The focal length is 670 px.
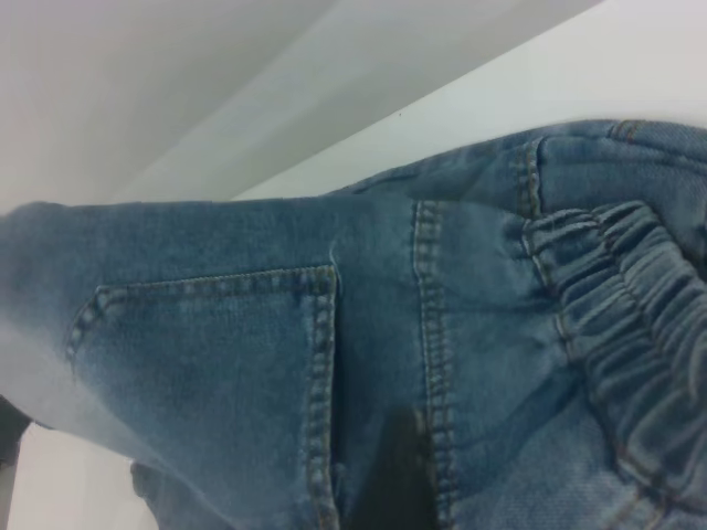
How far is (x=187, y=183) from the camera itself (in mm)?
641

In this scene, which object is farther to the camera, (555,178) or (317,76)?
(317,76)

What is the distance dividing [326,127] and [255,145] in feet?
0.231

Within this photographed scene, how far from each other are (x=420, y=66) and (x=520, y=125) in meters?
0.124

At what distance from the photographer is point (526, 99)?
1.126 feet

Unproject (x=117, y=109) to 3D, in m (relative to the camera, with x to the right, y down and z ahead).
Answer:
(-0.178, -0.126, 0.524)

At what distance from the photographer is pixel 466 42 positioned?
416 mm

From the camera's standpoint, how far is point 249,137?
54.7cm

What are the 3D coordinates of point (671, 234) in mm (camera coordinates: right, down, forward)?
(112, -13, 234)

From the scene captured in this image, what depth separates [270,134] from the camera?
540 mm

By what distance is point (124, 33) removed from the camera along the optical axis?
0.435 m

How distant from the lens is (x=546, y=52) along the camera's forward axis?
342 millimetres

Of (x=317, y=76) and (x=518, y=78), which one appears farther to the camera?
(x=317, y=76)

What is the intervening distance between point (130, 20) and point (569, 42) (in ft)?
0.864

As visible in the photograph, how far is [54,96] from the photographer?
0.513 metres

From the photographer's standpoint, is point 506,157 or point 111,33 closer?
point 506,157

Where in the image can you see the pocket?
(221, 364)

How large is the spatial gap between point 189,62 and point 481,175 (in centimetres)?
24.9
